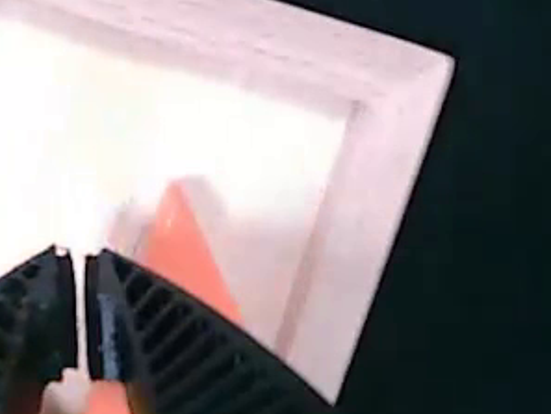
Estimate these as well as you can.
Can you tell me which is farther away, the point at [154, 336] or the point at [494, 19]?
The point at [494, 19].

What is the distance between the orange triangle @ [179, 255] and the point at [154, 336], measured point to point?
3.2 centimeters.

The orange triangle @ [179, 255] — depth?
14.0 centimeters.

